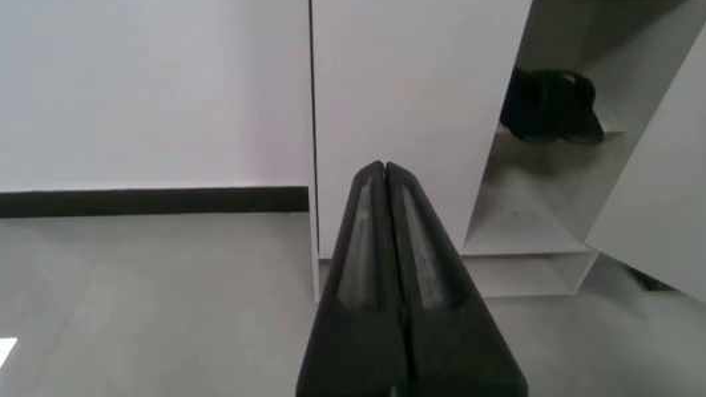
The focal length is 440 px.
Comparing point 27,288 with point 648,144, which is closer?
point 648,144

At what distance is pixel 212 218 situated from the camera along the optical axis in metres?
0.863

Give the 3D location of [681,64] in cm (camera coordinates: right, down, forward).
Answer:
(38.6, -15.8, 50.5)

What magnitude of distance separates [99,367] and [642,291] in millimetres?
929

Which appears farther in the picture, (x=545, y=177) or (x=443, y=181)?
(x=545, y=177)

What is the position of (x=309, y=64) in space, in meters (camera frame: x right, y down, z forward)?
(-0.049, -0.148, 0.475)

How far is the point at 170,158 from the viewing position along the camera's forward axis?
804 millimetres

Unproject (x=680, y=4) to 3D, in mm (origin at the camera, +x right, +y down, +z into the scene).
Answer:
(395, -235, 518)

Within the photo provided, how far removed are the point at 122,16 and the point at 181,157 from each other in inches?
10.19

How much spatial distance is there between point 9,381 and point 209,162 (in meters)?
0.451

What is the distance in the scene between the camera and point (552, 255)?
0.783m

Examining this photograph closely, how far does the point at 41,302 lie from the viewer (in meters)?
0.717

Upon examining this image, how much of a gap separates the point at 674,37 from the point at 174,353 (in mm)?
810

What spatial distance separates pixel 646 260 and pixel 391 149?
0.430 meters

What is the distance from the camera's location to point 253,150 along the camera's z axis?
0.806 metres

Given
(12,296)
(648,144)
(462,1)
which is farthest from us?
(12,296)

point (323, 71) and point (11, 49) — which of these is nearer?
point (323, 71)

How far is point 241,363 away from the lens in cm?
65.7

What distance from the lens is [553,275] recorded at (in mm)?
777

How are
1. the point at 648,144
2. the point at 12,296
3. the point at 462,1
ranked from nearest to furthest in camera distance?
1. the point at 462,1
2. the point at 648,144
3. the point at 12,296

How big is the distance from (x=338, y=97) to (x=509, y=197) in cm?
42.4

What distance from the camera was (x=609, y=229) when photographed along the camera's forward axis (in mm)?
655

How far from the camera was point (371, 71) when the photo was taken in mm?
480
